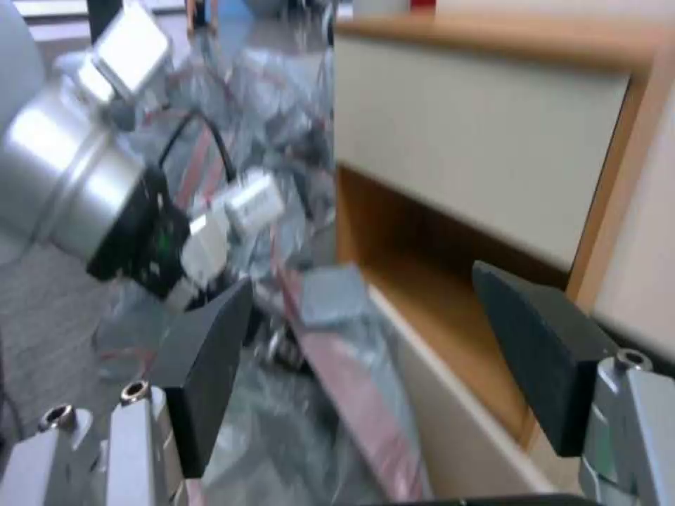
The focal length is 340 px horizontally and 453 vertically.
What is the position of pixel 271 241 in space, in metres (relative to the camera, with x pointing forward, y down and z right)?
(0.809, -0.022, -0.159)

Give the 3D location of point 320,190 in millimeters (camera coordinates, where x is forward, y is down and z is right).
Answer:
(994, -138, -51)

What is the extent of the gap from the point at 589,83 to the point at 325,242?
714 mm

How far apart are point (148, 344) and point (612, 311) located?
2.902 feet

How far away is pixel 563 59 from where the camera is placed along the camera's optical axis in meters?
0.323

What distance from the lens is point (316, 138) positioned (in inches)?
42.75

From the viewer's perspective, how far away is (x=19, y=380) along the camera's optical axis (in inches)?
24.14

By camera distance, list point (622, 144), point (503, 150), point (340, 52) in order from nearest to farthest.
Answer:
point (622, 144) < point (503, 150) < point (340, 52)

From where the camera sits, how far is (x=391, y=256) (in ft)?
2.614

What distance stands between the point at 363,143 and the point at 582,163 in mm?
294

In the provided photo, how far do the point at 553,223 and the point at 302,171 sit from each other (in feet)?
2.190

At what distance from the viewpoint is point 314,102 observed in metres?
1.044

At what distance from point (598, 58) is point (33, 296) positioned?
1070mm

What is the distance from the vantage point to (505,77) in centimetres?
36.7

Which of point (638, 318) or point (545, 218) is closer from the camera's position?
point (545, 218)

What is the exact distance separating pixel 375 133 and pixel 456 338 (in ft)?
1.043

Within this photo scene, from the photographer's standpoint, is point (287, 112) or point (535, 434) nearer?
point (535, 434)

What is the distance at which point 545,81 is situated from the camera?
0.341 m

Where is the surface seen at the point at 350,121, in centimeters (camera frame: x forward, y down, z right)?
(54.7, -15.8, 1.9)

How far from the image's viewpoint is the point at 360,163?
56.0 cm

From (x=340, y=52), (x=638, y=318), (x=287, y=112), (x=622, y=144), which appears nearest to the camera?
(x=622, y=144)

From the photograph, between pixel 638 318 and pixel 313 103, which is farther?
pixel 313 103

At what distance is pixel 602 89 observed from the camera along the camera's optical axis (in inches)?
12.30
